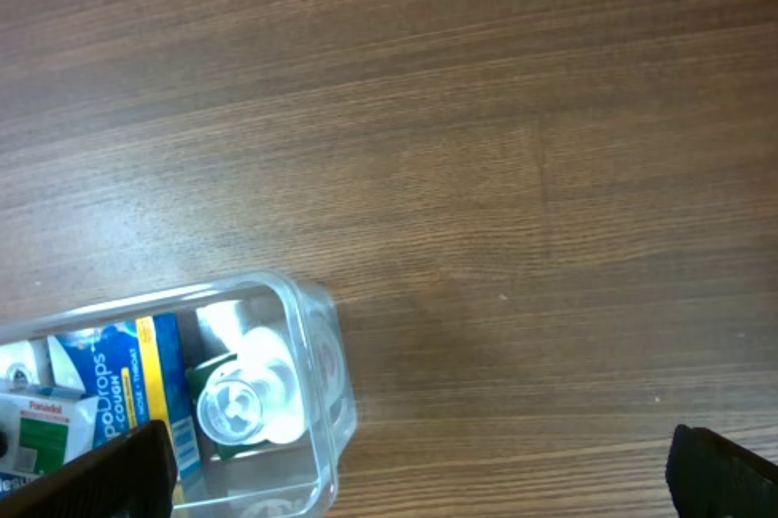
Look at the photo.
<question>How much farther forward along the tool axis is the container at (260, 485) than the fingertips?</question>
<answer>0.193 m</answer>
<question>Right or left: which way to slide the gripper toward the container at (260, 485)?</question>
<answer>Left</answer>
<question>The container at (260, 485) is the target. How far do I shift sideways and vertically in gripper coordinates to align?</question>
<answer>Left by 0.125 m and down by 0.228 m</answer>
